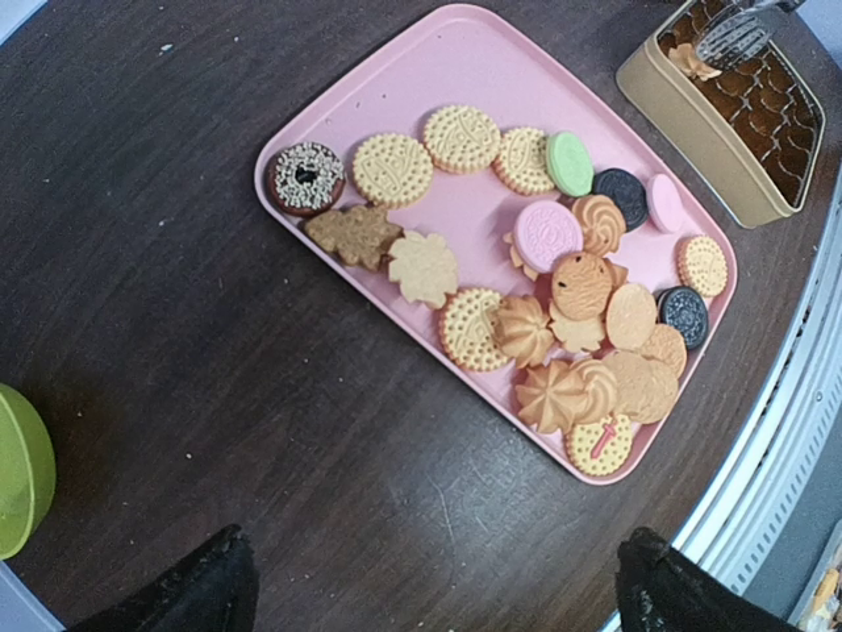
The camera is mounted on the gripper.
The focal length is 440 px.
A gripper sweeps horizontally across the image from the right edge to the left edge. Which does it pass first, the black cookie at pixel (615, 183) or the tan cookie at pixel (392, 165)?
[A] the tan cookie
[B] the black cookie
B
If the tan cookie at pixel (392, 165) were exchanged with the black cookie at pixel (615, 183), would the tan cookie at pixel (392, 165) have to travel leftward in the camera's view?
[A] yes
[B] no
B
